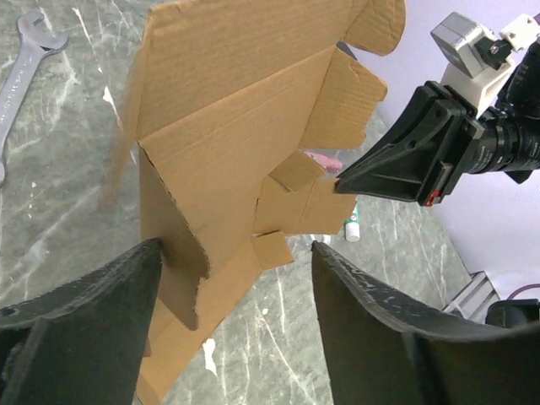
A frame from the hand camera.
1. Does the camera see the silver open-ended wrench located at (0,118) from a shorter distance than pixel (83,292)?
No.
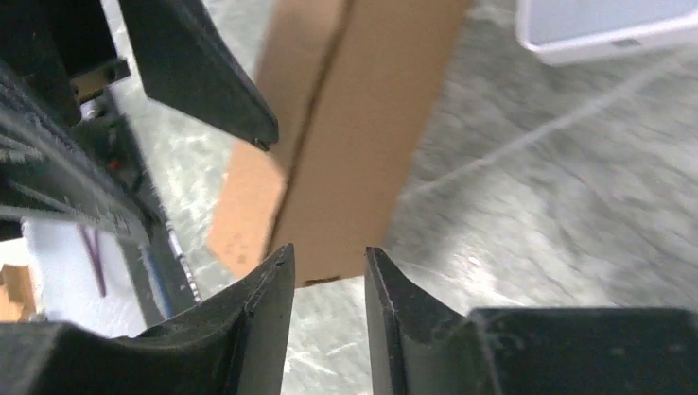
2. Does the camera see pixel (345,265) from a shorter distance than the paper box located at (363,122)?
No.
